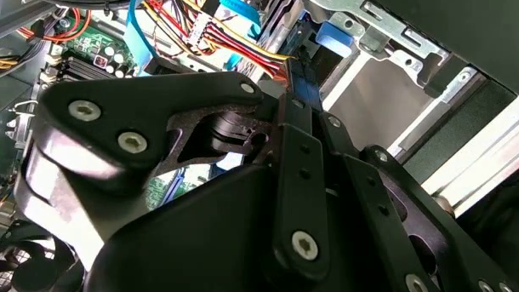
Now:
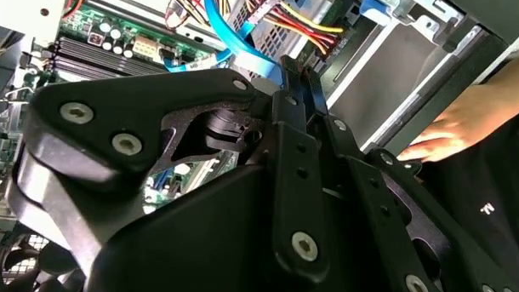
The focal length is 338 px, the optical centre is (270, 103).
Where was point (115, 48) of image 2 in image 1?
[117, 72]
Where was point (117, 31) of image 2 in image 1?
[121, 55]
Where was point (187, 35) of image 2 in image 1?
[191, 66]
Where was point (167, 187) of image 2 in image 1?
hidden
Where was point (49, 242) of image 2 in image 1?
[31, 256]
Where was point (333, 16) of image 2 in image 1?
[291, 45]
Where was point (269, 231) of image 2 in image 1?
on the gripper
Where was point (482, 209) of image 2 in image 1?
out of view
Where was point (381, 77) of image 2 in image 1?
[377, 127]
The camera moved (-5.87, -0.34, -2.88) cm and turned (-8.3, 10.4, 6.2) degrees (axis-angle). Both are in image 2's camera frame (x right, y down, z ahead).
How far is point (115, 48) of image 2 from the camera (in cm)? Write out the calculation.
Match in image 1: (117, 72)
Lens distortion: small
With the camera's turn undone = (117, 72) rotated by (8.3, -10.4, -6.2) degrees = (25, 38)
Parallax in x = 25 - 115 = -90 px
Pixels from centre = 25 - 270 = -245 px
Depth = (focal length * move right - pixels from centre * move ahead) / parallax = (338 * (-5.87) - (-245) * (-2.88)) / (-90) = (-1984.06 - 705.6) / (-90) = -2689.66 / (-90) = 29.9 cm
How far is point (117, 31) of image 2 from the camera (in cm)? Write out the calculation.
Match in image 1: (121, 55)
Lens distortion: small
With the camera's turn undone = (121, 55) rotated by (8.3, -10.4, -6.2) degrees = (26, 18)
Parallax in x = 26 - 117 = -91 px
Pixels from centre = 26 - 270 = -244 px
Depth = (focal length * move right - pixels from centre * move ahead) / parallax = (338 * (-5.87) - (-244) * (-2.88)) / (-91) = (-1984.06 - 702.72) / (-91) = -2686.78 / (-91) = 29.5 cm
